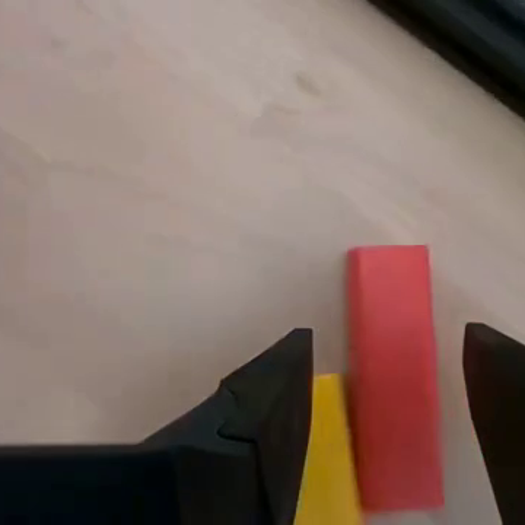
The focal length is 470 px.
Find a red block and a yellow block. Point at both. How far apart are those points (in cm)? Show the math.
Red block: pixel (394, 363), depth ≈ 13.0 cm
Yellow block: pixel (328, 503), depth ≈ 12.3 cm
Offset across the image ≈ 4.0 cm
Depth offset = 13.0 - 12.3 = 0.7 cm
Total distance = √(offset across the image² + depth offset²) = √(4.0² + 0.7²) = 4.1 cm
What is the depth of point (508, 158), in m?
0.16
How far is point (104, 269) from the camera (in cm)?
14.0
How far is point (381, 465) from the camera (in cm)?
12.6
